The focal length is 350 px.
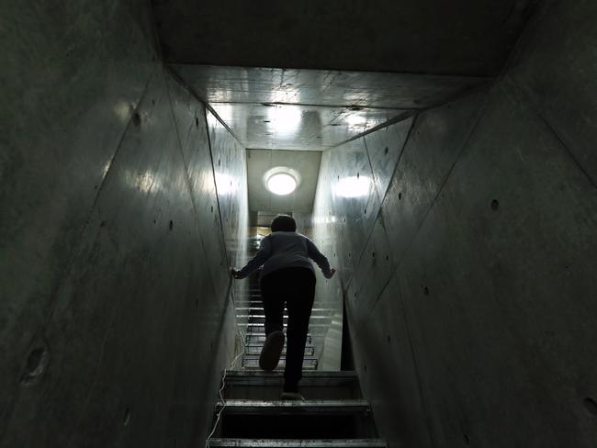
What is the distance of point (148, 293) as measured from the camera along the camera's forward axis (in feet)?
3.84

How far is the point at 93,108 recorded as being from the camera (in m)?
0.78

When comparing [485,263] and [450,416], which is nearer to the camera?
[485,263]

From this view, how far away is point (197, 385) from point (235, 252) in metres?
2.03

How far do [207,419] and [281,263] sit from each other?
4.23 feet

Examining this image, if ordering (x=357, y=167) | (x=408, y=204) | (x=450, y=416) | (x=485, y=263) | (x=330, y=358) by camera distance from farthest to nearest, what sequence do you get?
1. (x=330, y=358)
2. (x=357, y=167)
3. (x=408, y=204)
4. (x=450, y=416)
5. (x=485, y=263)

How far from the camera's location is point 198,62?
1.29m

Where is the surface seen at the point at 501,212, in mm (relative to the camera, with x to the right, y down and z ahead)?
(678, -38, 1161)

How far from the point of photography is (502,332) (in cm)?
115

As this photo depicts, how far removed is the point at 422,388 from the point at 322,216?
3.63m

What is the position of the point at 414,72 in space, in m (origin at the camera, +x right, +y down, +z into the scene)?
(0.45, -0.59, 1.34)

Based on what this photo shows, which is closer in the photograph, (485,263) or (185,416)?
(485,263)

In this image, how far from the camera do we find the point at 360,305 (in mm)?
2951

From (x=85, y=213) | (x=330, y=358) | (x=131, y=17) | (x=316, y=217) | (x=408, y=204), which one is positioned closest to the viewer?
(x=85, y=213)

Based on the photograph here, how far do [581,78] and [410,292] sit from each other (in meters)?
1.25

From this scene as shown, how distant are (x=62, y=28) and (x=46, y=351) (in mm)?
618

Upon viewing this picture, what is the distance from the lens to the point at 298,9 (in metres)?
1.21

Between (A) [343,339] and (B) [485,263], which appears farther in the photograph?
(A) [343,339]

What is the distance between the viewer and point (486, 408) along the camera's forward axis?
1.23m

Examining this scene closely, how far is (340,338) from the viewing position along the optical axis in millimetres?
3457

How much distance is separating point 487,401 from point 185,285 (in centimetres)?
132

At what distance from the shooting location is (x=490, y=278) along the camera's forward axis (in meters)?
1.21

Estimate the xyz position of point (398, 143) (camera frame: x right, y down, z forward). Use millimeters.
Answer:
(595, -479, 2070)
